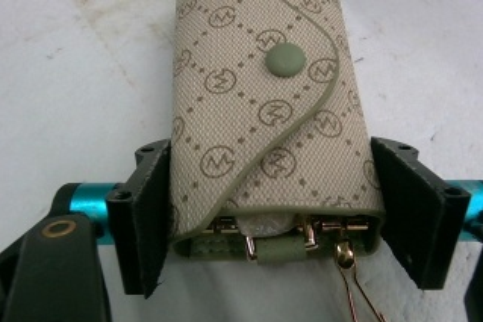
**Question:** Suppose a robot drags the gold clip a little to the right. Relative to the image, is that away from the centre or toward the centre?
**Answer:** Away from the centre

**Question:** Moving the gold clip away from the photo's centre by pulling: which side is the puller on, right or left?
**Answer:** Right

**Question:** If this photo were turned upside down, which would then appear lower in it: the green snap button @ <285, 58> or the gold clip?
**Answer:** The green snap button

